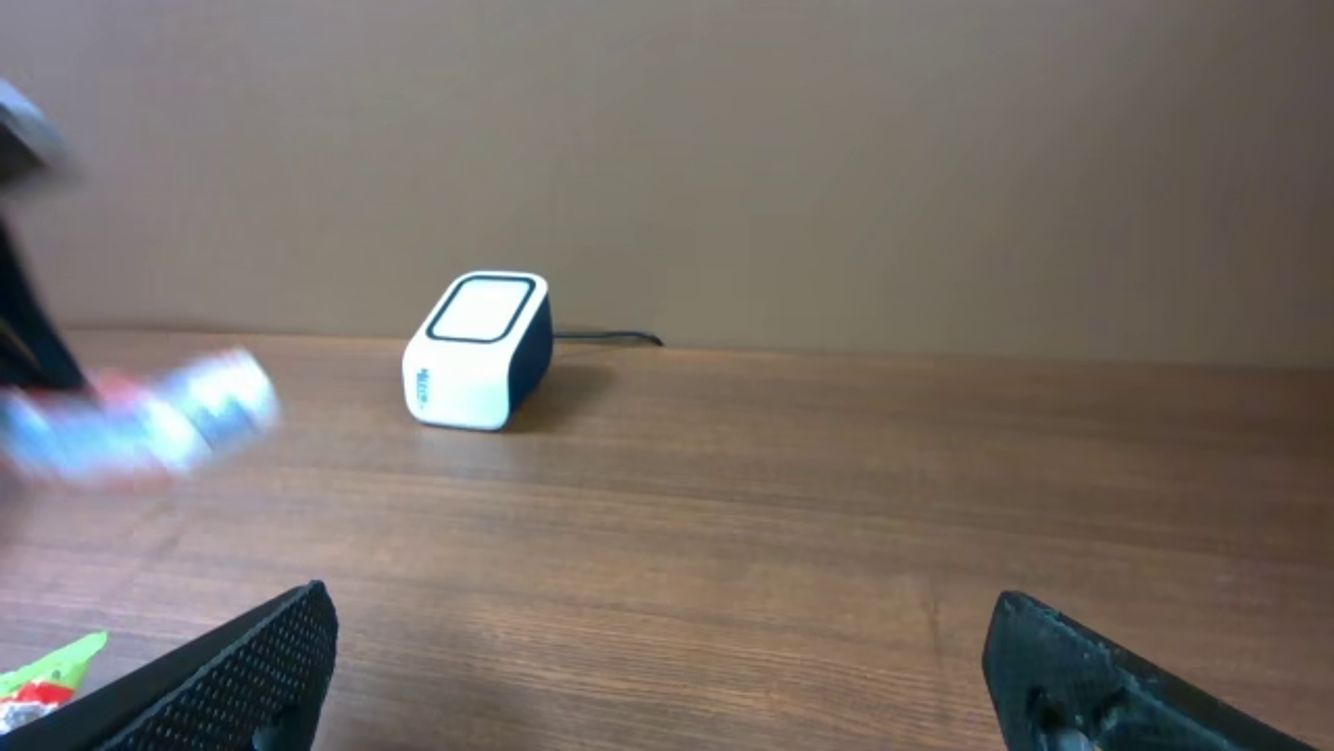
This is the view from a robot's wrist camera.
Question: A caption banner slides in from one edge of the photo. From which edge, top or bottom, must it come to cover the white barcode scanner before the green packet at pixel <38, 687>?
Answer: top

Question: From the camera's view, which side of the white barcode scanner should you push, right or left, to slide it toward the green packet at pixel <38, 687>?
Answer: right

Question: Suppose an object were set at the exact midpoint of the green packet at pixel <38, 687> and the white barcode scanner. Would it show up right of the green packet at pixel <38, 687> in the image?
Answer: yes

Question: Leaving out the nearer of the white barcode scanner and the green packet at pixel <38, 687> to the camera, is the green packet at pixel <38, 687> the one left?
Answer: no

